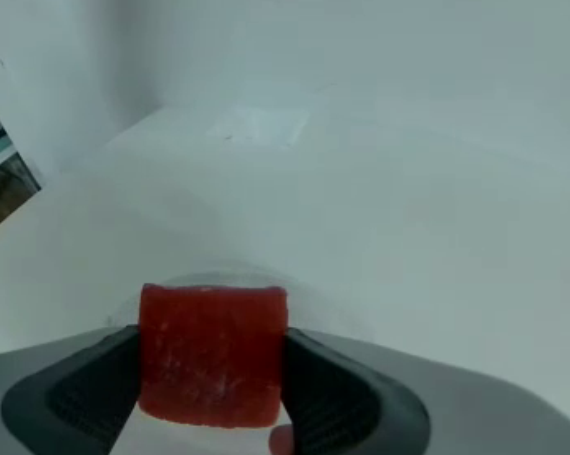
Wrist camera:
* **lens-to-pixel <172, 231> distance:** 22.1 centimeters
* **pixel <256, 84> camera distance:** 34.2 centimeters
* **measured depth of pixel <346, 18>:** 24.3 centimeters
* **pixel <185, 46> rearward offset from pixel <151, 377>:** 23.8 centimeters
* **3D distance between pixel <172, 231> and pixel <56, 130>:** 52.5 centimeters
